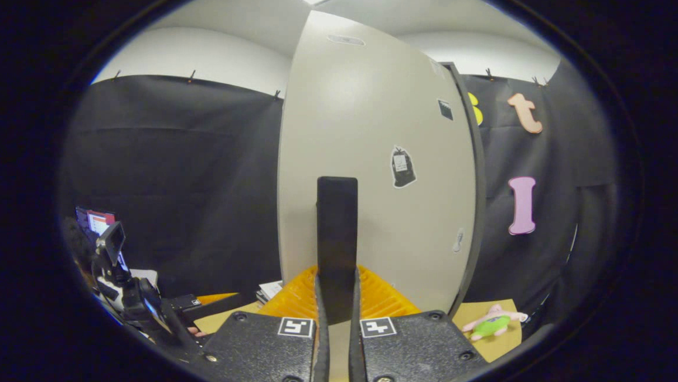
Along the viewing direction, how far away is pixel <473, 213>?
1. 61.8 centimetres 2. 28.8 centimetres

2

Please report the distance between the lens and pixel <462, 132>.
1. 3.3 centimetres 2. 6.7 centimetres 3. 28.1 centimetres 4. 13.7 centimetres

3

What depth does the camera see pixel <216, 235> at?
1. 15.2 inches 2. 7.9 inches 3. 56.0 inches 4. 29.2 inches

4

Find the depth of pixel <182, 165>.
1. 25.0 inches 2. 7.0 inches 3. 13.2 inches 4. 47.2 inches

1

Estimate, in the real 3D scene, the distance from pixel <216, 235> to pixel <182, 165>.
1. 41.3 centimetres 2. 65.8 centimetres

1

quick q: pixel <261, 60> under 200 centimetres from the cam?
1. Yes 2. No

1

